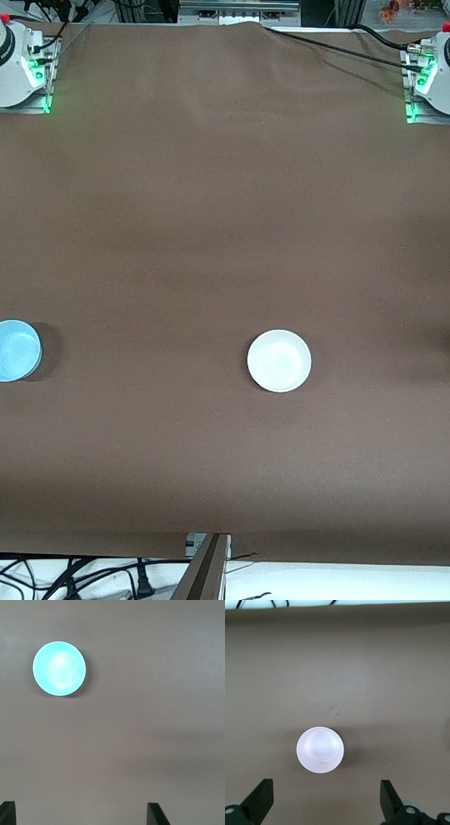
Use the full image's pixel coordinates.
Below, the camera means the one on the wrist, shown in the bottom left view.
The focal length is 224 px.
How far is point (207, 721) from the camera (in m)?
0.572
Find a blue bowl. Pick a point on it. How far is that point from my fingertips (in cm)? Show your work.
Where the fingertips would meet: pixel (83, 808), depth ≈ 16.4 cm
Blue bowl: pixel (60, 668), depth ≈ 54.3 cm
Ahead = object depth - fingertip depth = 54.3 - 16.4 = 37.9 cm
Right of the fingertips ≈ -8.2 cm
Down from the fingertips ≈ -20.0 cm
Distance = √(ahead² + right² + down²) = √(37.9² + (-8.2)² + (-20.0)²) = 43.6 cm
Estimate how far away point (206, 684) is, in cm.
55.3
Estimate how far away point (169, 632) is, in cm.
52.9
